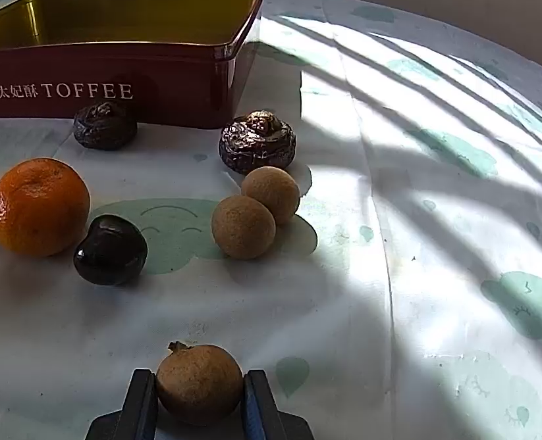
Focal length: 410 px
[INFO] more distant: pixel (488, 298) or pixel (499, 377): Pixel (488, 298)
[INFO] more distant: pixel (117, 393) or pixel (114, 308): Pixel (114, 308)
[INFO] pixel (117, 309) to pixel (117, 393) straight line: 33 millimeters
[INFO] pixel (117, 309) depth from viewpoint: 137 millimeters
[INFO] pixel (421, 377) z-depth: 134 millimeters
